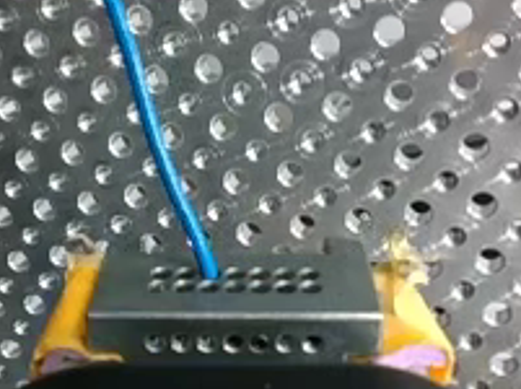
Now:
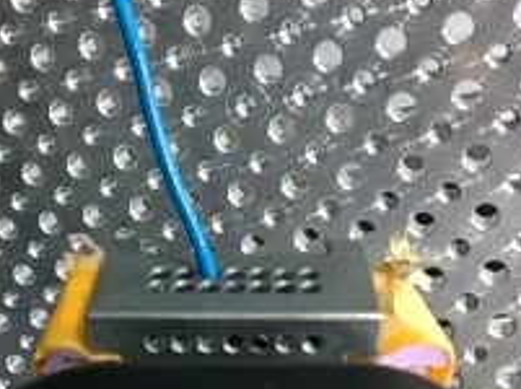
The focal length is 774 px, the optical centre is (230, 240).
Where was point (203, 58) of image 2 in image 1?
[199, 45]
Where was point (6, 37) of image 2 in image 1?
out of view
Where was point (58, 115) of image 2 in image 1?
[52, 102]
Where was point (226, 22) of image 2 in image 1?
[223, 9]
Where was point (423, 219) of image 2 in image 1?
[420, 207]
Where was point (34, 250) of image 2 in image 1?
[28, 237]
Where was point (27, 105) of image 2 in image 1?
[21, 91]
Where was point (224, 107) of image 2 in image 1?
[220, 95]
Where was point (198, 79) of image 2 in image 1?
[194, 66]
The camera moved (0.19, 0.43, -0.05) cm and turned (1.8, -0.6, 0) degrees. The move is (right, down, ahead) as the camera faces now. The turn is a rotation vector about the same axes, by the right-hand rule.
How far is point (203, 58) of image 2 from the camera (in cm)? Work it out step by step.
Same point in image 1: (199, 45)
Lens distortion: small
Without the rotation = (199, 45) rotated by (-1.8, 0.6, 0) degrees = (207, 71)
Shift in y = 71 - 58 = 13 px
Pixels from centre = 71 - 240 = -169 px
Depth = (focal length * move down - pixels from centre * move ahead) / shift = (774 * 0.43 - (-169) * (-0.05)) / 13 = (332.82 - 8.45) / 13 = 324.37 / 13 = 25.0 cm
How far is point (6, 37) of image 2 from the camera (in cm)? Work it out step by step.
Same point in image 1: out of view, so can't triangulate
Depth ≈ 27.8 cm
